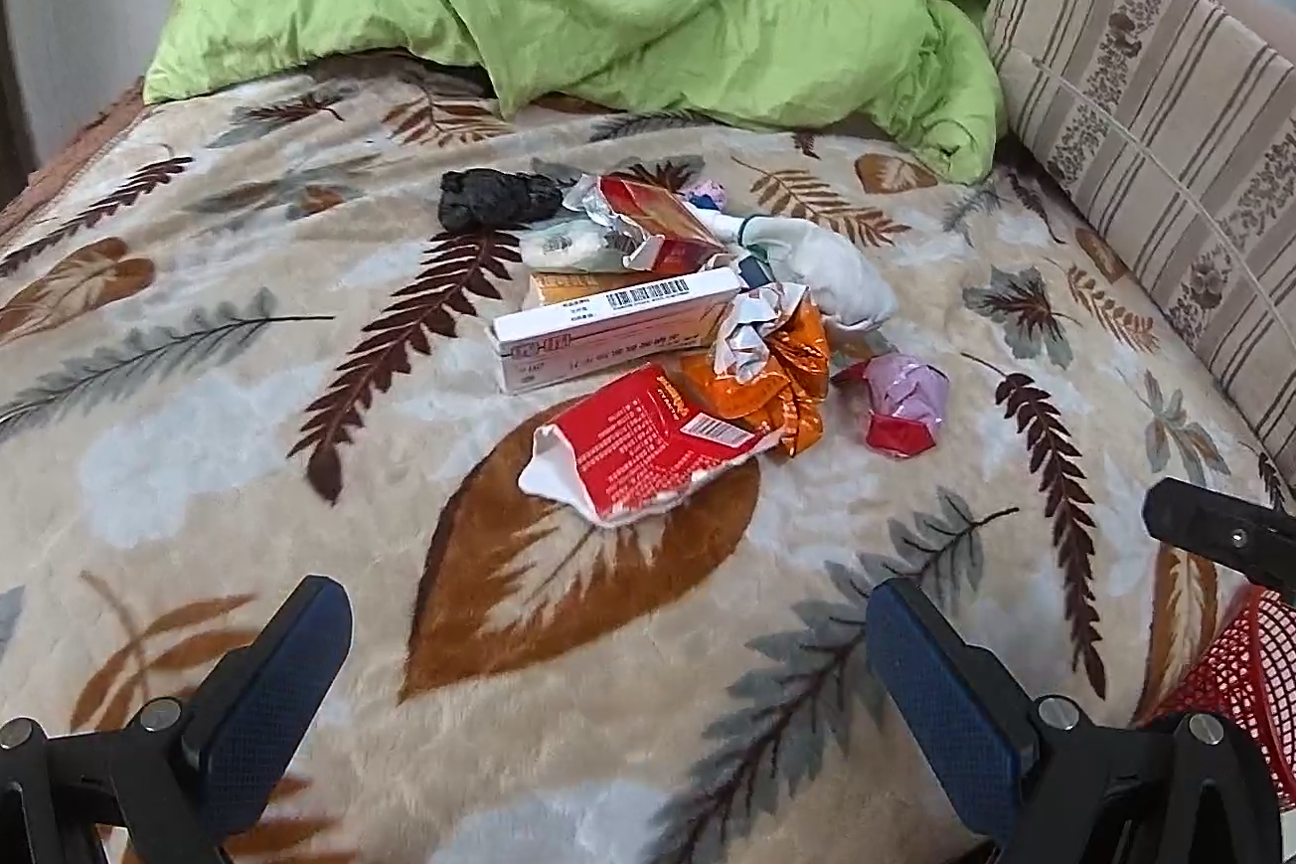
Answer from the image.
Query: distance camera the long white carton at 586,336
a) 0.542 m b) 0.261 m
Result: b) 0.261 m
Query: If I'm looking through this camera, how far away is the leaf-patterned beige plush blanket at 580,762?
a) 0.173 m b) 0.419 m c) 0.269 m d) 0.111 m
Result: a) 0.173 m
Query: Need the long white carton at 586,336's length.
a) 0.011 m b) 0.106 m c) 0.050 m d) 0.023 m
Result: b) 0.106 m
